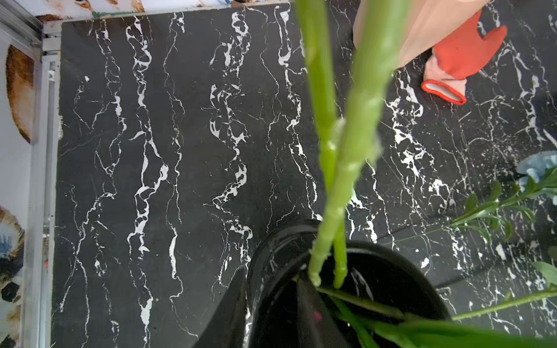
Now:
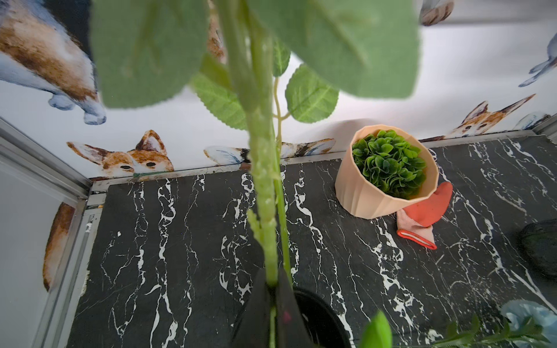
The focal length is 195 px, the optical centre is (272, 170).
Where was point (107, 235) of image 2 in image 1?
[73, 79]
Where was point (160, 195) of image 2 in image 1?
[129, 36]
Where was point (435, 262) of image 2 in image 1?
[459, 119]
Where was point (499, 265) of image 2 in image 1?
[532, 124]
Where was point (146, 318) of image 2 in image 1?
[134, 160]
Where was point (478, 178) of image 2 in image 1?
[541, 27]
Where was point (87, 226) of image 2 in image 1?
[49, 74]
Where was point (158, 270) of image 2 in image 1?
[139, 117]
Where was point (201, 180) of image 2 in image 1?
[179, 19]
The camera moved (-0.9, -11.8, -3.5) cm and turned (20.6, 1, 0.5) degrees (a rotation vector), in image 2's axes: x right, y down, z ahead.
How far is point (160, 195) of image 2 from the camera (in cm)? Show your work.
Match in image 1: (129, 36)
Lens distortion: small, but non-square pixels can throw off triangulation
Depth by eye ≈ 37.6 cm
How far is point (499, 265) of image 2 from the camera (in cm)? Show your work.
Match in image 1: (532, 124)
Lens distortion: small, but non-square pixels can throw off triangulation
Depth by eye ≈ 35.2 cm
